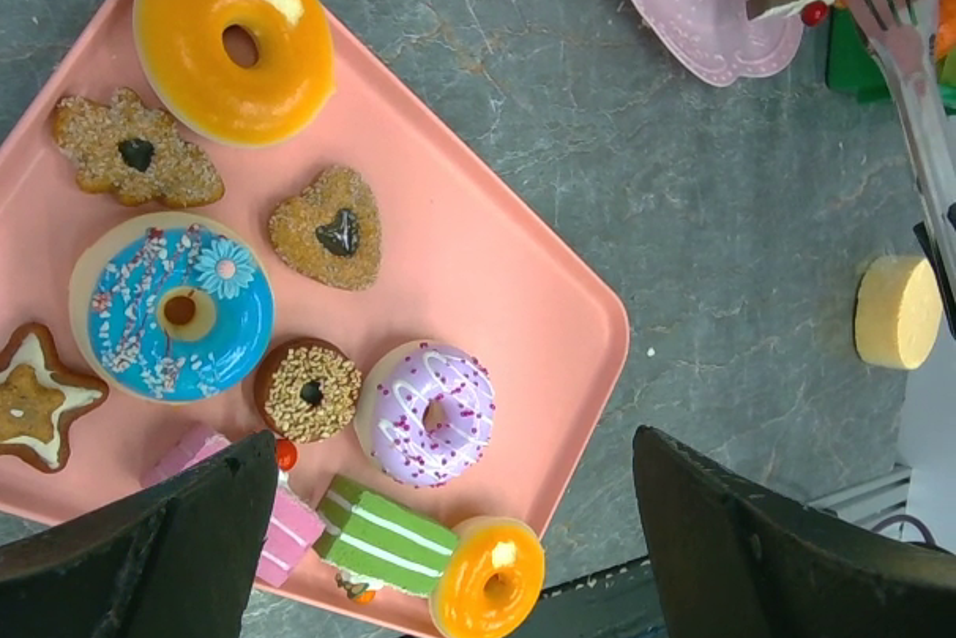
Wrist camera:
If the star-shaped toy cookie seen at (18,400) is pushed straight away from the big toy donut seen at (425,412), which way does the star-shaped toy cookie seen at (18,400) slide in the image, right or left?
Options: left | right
left
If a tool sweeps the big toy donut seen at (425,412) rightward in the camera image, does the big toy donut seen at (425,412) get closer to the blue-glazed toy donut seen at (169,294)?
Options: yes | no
no
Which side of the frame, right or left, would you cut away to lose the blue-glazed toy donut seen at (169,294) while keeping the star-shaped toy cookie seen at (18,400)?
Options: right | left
right
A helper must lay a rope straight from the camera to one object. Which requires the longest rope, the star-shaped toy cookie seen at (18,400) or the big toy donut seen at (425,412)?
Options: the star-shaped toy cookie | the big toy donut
the big toy donut
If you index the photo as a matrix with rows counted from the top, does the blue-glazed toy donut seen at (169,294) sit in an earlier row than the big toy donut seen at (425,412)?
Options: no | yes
yes
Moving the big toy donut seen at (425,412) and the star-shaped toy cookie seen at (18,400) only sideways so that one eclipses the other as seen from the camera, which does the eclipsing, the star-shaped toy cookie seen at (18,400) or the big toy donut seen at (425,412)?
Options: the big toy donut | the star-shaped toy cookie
the star-shaped toy cookie
